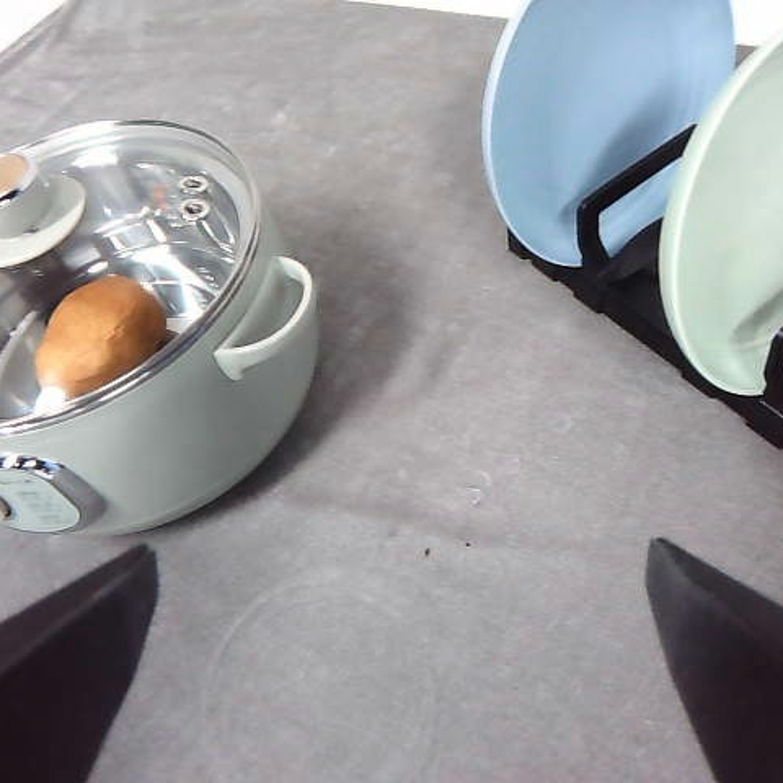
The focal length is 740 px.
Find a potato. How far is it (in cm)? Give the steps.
Position in the image: (106, 327)
Endpoints: (36, 368), (155, 300)
Apparent span = √((155 − 36)² + (368 − 300)²) = 137 px
Real span ≈ 8.1 cm
Depth = focal length × real span ÷ apparent span = 740 × 8.1 ÷ 137 = 43.8 cm
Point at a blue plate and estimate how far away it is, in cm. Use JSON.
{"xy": [596, 80], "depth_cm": 47.5}
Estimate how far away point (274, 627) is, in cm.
41.4
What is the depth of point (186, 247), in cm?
51.7
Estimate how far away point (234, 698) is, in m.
0.40
